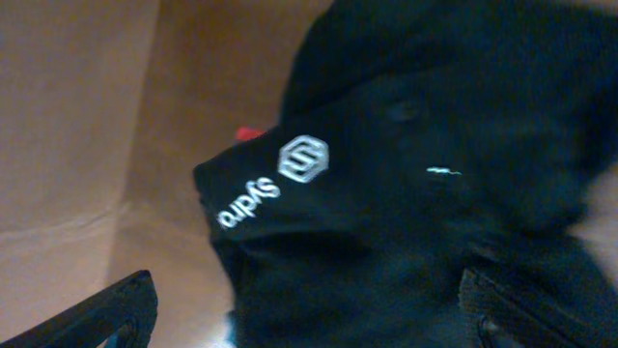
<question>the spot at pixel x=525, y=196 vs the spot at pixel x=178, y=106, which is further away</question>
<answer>The spot at pixel x=178, y=106.</answer>
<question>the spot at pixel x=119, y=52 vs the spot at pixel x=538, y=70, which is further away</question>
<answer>The spot at pixel x=119, y=52.</answer>
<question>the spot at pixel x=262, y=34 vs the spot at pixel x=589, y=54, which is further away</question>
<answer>The spot at pixel x=262, y=34.</answer>
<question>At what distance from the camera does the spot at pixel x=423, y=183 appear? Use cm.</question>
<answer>Somewhere near 22.6 cm.</answer>
